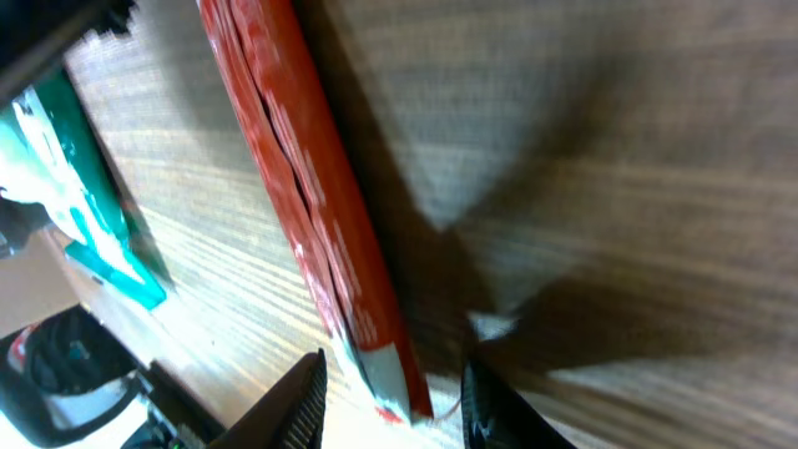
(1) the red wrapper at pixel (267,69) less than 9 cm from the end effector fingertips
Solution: yes
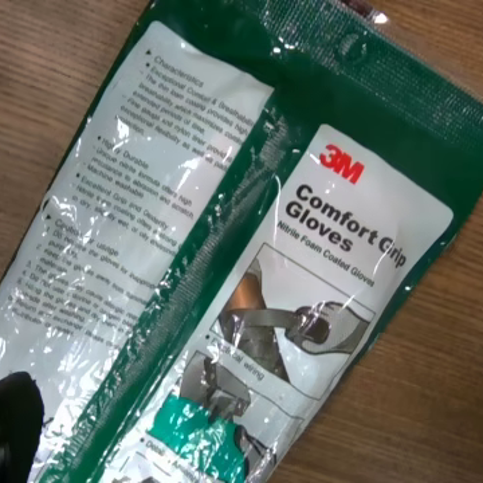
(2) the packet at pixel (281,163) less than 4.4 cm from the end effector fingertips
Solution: no
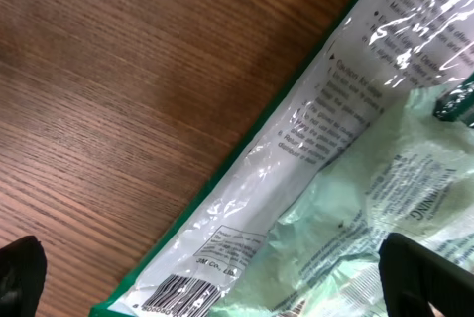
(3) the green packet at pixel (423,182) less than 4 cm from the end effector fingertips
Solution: no
